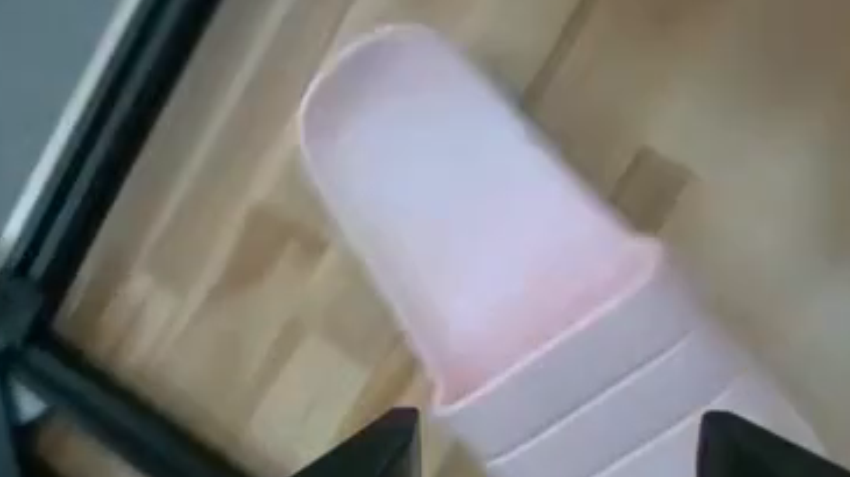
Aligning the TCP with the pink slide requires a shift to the right.
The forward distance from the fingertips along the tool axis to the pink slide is 14.2 centimeters.
